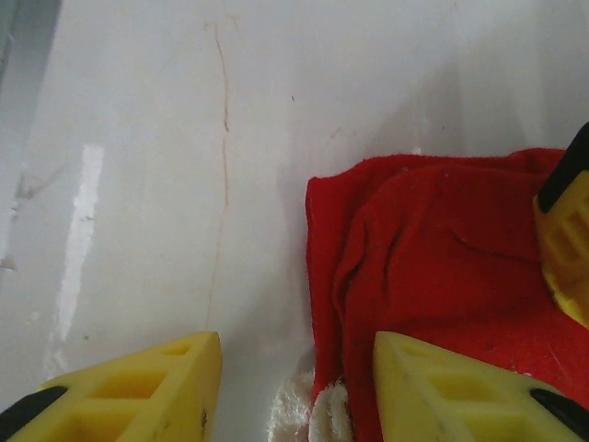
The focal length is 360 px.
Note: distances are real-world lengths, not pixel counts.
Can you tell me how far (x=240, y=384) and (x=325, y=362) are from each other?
2.4 cm

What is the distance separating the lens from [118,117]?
0.11 m

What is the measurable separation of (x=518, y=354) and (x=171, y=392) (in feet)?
0.30

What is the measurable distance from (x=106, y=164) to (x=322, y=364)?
0.268 ft

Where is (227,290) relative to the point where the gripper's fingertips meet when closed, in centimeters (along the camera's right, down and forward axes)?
(-2.0, -1.4, 0.9)

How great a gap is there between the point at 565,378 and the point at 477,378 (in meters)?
0.05

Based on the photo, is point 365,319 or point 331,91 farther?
point 331,91

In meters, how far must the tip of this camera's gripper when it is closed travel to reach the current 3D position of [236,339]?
0.02

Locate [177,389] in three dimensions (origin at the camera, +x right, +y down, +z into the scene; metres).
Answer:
(-0.020, 0.030, 0.064)

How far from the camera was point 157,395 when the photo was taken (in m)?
0.06

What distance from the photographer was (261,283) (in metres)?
0.10

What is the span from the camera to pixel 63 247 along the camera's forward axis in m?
0.10

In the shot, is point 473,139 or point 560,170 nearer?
point 560,170

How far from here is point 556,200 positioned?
9.5 cm

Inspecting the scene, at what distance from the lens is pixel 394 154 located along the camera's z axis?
122 mm

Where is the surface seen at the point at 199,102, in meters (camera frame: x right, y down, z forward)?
(-0.029, -0.037, 0.112)

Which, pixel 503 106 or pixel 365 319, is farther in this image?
pixel 503 106

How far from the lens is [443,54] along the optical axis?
0.442 feet

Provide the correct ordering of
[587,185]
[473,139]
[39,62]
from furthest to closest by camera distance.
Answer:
1. [473,139]
2. [39,62]
3. [587,185]

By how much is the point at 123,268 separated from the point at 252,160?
0.05m

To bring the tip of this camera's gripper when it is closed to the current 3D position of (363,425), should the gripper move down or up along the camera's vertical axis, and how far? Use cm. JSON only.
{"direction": "down", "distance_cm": 1.8}

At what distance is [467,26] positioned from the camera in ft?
0.46

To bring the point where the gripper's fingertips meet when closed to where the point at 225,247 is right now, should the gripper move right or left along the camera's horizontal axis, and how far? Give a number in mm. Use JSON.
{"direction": "left", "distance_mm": 21}

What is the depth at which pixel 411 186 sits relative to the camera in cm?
10.3

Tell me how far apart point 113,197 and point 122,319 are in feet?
0.11

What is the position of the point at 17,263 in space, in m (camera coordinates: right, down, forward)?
(-0.072, 0.011, 0.094)

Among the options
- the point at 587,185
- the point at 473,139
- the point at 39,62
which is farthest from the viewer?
the point at 473,139
